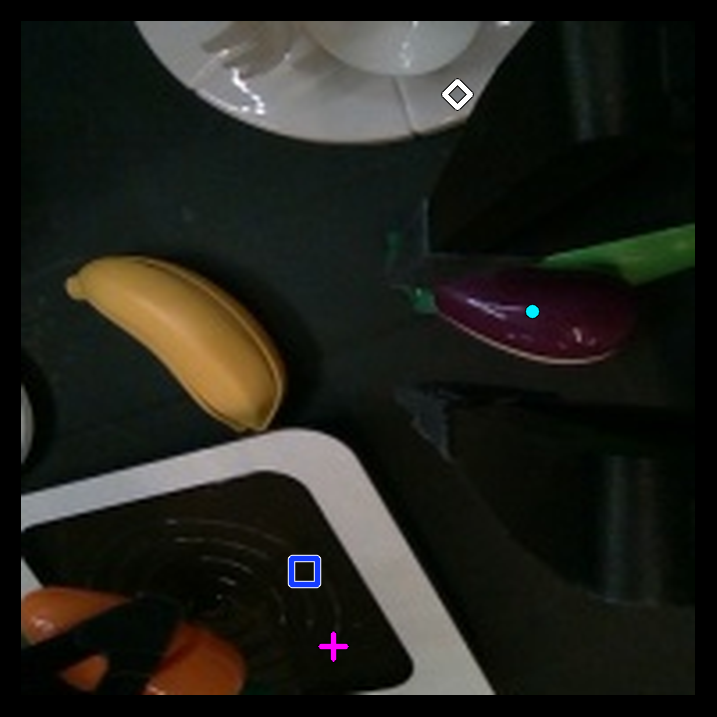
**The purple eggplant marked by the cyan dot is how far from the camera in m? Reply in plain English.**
Maybe 0.208 m.

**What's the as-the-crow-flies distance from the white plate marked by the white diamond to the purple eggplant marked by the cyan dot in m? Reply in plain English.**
Somewhere around 0.089 m.

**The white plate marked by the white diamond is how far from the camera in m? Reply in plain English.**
I'd estimate 0.219 m.

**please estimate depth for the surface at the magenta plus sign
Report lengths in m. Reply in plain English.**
About 0.271 m.

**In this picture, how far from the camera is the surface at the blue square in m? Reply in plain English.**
It's roughly 0.263 m from the lens.

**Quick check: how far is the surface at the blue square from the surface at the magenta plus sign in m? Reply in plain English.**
It comes to 0.042 m.

